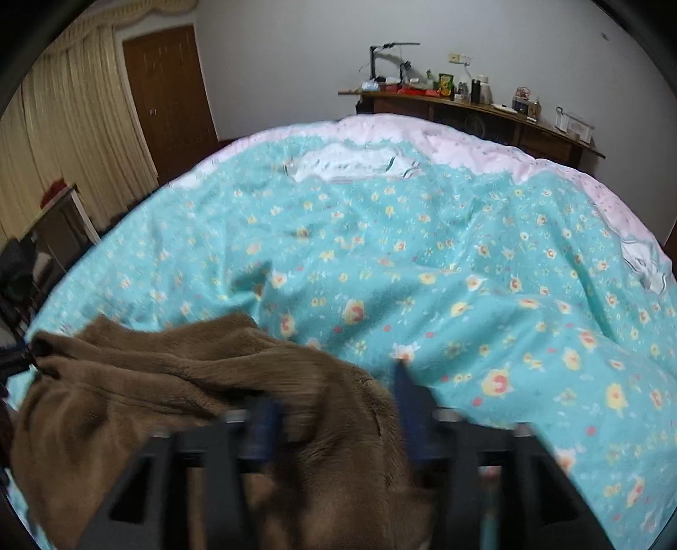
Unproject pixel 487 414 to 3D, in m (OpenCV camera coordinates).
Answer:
(0.065, 0.052, 0.098)

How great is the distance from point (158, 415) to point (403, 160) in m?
0.486

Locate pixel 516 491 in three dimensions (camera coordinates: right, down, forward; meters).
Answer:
(0.045, 0.050, 0.043)

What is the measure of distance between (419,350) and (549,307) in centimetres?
8.4

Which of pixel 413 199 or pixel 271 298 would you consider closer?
pixel 271 298

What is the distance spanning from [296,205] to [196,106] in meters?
3.377

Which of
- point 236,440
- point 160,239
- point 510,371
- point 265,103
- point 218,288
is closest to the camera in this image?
point 236,440

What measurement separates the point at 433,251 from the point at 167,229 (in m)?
0.343

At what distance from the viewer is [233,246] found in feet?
0.811

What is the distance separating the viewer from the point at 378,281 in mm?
168

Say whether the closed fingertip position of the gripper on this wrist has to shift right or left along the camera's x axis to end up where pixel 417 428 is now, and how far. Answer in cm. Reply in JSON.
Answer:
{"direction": "right", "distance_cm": 2.1}

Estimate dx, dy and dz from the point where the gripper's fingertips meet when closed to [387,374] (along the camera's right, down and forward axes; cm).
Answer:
(2.4, 0.5, 1.1)

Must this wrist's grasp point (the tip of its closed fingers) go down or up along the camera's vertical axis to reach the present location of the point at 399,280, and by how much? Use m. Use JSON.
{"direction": "up", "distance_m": 0.048}

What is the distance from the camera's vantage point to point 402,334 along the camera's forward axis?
146 millimetres

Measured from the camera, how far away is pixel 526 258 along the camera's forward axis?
231mm

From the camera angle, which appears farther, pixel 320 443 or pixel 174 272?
pixel 174 272

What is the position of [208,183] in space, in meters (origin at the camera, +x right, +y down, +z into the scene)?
(-0.256, -0.221, 0.418)

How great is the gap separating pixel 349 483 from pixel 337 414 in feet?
0.107

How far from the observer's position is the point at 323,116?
6.688ft

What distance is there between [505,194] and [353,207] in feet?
0.771

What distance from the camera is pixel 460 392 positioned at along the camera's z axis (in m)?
0.111

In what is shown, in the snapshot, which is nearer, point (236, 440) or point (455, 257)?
point (236, 440)

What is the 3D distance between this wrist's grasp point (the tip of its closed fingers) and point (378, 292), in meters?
0.057

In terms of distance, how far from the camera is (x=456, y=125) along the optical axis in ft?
4.497

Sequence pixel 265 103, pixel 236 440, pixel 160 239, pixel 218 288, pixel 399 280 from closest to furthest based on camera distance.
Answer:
pixel 236 440, pixel 399 280, pixel 218 288, pixel 160 239, pixel 265 103

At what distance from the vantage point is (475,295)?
0.459 feet

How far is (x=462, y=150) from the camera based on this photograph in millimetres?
447
